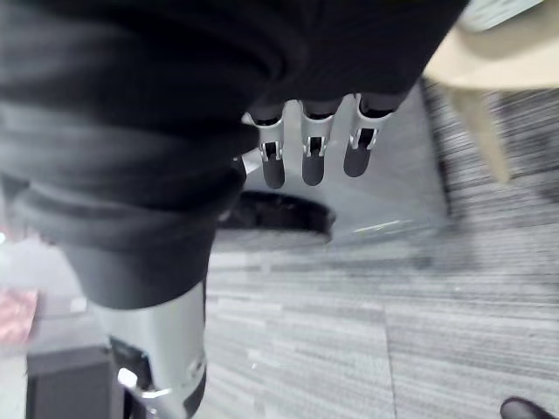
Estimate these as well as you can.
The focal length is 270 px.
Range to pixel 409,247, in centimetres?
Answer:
~57.2 cm
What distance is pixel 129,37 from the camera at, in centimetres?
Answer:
~4.1 cm
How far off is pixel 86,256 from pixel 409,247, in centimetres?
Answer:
~61.1 cm
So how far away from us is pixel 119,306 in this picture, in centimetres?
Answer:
~7.4 cm
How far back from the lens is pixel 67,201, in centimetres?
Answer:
~5.6 cm
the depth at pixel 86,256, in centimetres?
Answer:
~6.5 cm
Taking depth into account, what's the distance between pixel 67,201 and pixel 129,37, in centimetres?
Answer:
~3.4 cm
